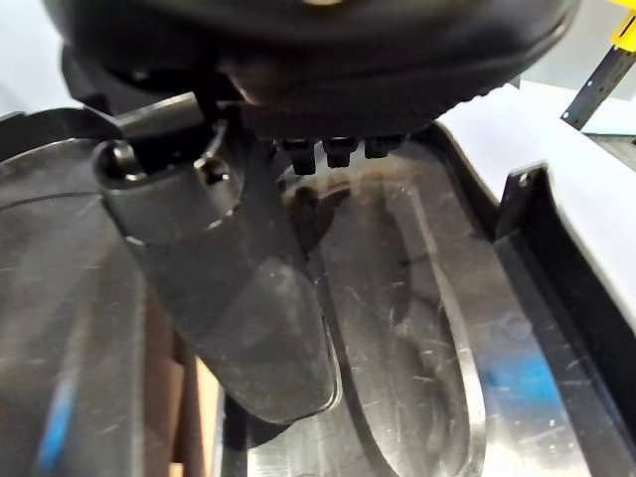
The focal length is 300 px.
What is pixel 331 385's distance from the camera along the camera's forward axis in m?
0.09

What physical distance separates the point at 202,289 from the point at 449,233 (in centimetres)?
13.9

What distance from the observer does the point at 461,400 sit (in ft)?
0.38

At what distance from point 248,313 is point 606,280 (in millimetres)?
138

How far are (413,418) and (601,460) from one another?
6.7 cm

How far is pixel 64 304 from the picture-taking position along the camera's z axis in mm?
147

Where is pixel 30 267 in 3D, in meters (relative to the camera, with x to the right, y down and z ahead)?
(-0.155, 0.012, 0.160)

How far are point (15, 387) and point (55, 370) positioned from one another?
0.055 ft

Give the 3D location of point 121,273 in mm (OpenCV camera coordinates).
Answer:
(-101, 14, 154)

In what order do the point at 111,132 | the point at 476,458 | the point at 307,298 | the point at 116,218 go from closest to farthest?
the point at 116,218 → the point at 307,298 → the point at 476,458 → the point at 111,132

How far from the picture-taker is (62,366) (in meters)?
0.13

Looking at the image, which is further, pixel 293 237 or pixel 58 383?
pixel 58 383

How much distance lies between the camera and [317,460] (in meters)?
0.11

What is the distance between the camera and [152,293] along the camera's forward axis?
0.476ft

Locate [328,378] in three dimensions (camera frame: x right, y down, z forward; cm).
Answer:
(0.3, 4.0, 9.1)

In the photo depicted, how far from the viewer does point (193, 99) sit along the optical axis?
5.1 cm

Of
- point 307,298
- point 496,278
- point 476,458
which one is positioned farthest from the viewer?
point 496,278

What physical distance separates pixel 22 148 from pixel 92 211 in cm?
8.9

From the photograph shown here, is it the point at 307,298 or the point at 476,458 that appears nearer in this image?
the point at 307,298

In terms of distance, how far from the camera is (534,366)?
12.2cm

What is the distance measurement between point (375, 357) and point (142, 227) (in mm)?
105

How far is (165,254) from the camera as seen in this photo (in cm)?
5.7

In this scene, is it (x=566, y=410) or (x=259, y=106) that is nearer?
(x=259, y=106)
